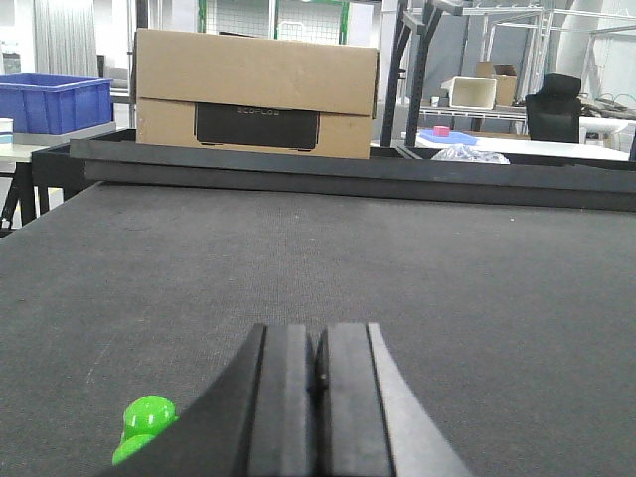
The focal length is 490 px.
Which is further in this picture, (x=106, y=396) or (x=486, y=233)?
(x=486, y=233)

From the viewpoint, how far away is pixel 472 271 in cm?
64.4

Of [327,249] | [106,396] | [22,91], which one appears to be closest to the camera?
[106,396]

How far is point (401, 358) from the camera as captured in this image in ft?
1.427

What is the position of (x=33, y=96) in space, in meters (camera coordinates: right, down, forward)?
(-0.789, -0.346, 1.426)

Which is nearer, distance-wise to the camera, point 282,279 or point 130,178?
point 282,279

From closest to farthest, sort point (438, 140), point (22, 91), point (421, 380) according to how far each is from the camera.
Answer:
point (421, 380) < point (22, 91) < point (438, 140)

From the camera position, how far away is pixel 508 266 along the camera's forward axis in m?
0.669

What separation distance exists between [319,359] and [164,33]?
93.8 cm

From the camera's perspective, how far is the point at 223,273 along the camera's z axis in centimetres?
58.0

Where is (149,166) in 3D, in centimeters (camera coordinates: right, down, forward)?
(-30.1, -9.6, 94.1)

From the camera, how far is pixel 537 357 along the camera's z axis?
45.4 centimetres

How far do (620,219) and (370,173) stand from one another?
0.484 metres

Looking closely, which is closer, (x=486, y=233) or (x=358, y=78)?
(x=486, y=233)

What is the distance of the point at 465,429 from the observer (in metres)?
0.355

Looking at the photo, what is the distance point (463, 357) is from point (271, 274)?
0.780 feet

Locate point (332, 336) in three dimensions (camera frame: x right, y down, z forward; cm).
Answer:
(0.5, 2.4, 9.9)

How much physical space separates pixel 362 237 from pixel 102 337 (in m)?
0.410

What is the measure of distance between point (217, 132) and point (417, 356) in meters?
0.648

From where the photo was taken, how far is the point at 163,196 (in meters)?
0.892

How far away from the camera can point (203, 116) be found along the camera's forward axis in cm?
94.5

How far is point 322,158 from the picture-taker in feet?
3.118

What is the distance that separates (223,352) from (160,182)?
0.596 m
